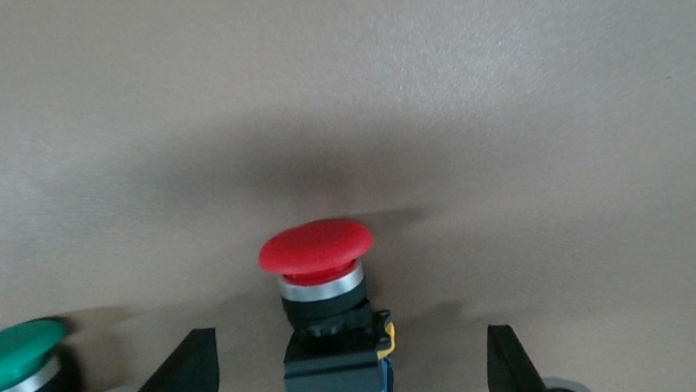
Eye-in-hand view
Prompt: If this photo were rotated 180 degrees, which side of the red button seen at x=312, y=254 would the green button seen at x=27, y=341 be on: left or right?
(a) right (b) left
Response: (a) right

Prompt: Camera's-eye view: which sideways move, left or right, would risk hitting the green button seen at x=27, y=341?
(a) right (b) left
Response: (b) left

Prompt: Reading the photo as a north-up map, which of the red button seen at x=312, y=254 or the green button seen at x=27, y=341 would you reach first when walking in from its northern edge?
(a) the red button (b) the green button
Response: (a) the red button

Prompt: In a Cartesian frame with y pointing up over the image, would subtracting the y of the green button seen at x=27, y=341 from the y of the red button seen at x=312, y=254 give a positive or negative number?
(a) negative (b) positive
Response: (b) positive

